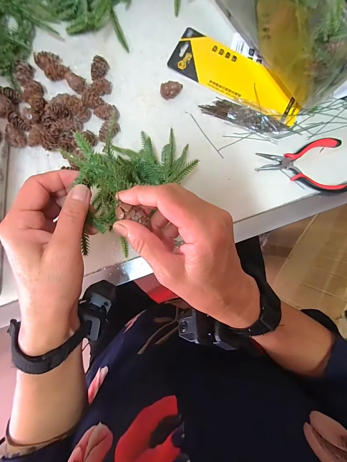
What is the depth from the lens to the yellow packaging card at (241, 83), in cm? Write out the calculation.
Opposite edges: (176, 46), (299, 109)
True span parallel to the image plane ≈ 22.1 cm
Span in the image = √((299 − 176)² + (109 − 46)²) = 138 px
Focal length ≈ 230 px
Distance = focal length × true span / span in the image = 230 × 22.1 / 138 = 36.8 cm
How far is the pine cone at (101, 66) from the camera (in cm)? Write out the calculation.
Opposite edges: (97, 55), (97, 79)
True span parallel to the image plane ≈ 3.8 cm
Span in the image = 79 − 55 = 24 px
Distance = focal length × true span / span in the image = 230 × 3.8 / 24 = 36.4 cm
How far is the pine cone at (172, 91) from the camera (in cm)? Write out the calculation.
Opposite edges: (159, 89), (182, 89)
True span parallel to the image plane ≈ 3.5 cm
Span in the image = 182 − 159 = 23 px
Distance = focal length × true span / span in the image = 230 × 3.5 / 23 = 35.0 cm
